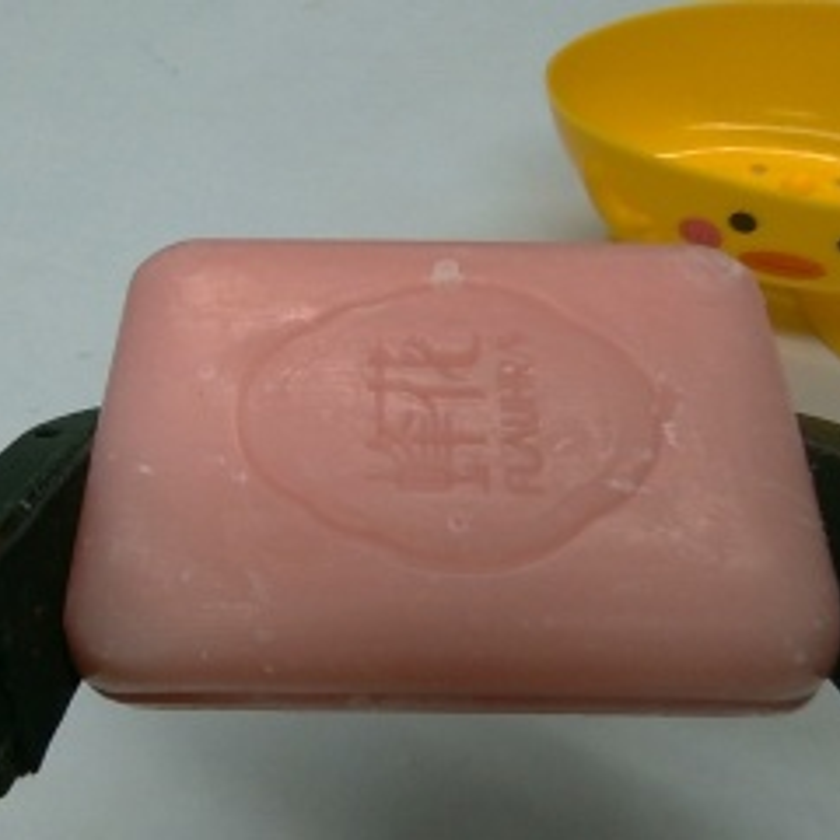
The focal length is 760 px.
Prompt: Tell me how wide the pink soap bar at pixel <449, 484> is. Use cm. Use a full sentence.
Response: The width across the pink soap bar at pixel <449, 484> works out to 5.0 cm.

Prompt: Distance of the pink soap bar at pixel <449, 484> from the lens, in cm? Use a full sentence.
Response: Seen from the camera, the pink soap bar at pixel <449, 484> lies at a depth of 7.5 cm.

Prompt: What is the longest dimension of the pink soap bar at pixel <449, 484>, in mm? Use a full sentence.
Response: In real life, the pink soap bar at pixel <449, 484> is about 74 mm long.

